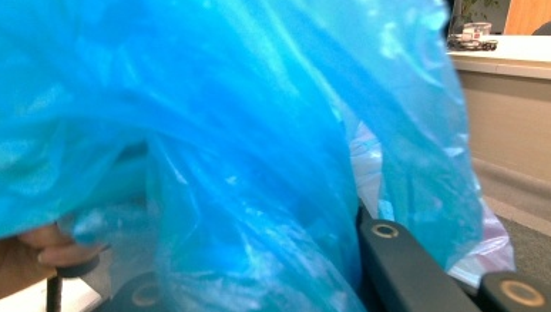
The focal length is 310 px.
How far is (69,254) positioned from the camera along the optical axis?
0.17 m

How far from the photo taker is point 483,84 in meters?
1.47

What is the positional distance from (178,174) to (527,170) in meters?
1.81

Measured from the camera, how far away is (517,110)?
4.548 ft

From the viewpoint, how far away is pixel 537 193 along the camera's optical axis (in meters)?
1.68

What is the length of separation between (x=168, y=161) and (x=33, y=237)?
0.14 meters

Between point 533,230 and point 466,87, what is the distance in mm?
747

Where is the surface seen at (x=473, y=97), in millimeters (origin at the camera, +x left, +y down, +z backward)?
(-974, -287, -1533)

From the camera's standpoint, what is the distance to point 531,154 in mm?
1400

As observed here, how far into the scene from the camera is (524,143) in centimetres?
140.9

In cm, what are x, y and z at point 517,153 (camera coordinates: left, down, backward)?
(-112.6, -1.3, -144.5)

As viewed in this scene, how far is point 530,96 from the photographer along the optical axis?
1332 millimetres

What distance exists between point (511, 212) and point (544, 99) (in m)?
0.61

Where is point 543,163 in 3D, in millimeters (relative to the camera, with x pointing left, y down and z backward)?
(-1185, 32, -1376)

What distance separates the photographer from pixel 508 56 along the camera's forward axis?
4.695 ft

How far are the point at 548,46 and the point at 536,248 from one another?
974mm

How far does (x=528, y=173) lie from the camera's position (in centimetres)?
143.8
